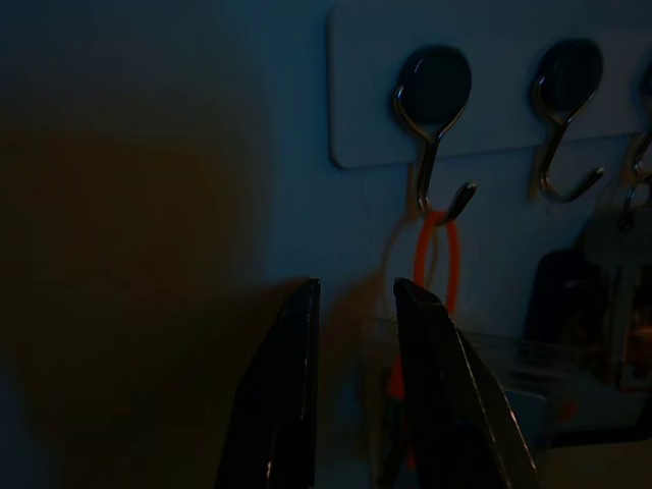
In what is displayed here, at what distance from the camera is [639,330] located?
127 mm

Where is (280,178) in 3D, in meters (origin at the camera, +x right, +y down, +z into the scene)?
(-0.011, -0.016, 0.101)

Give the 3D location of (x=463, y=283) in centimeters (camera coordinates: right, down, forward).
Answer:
(4.4, 1.2, 13.0)

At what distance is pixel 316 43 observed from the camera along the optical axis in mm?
90

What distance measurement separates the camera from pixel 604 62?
10.9 centimetres

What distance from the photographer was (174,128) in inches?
3.53

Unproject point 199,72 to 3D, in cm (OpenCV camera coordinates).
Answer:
(-2.7, -3.7, 8.7)

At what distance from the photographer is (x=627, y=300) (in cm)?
12.3

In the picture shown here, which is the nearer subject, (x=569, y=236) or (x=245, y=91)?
(x=245, y=91)

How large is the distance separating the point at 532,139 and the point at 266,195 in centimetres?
7.5

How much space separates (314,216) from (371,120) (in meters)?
0.03

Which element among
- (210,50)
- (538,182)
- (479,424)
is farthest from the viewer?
(538,182)

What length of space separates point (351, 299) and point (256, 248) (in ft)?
0.11

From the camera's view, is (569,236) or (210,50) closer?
(210,50)

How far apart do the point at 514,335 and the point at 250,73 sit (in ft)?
0.40

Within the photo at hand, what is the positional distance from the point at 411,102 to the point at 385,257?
0.04 meters

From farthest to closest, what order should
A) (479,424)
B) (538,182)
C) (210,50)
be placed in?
(538,182) → (210,50) → (479,424)

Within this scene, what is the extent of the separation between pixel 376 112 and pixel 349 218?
28 millimetres

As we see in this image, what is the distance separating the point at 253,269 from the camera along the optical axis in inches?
4.28

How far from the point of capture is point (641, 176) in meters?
0.12

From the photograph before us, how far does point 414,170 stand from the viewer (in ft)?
0.36

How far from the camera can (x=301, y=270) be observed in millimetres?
113

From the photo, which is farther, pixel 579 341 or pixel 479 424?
pixel 579 341
